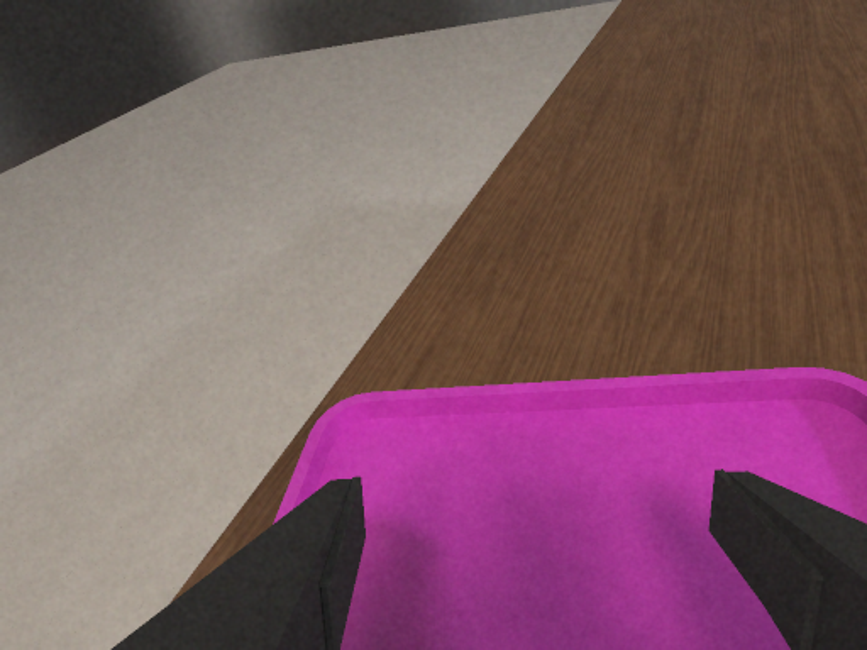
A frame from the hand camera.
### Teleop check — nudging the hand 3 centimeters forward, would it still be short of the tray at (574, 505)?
Yes

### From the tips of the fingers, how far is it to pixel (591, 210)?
Roughly 24.4 centimeters

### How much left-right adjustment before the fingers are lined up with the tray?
Right by 2.2 centimeters

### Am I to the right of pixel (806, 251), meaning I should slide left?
No

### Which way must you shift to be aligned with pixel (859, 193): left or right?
Right

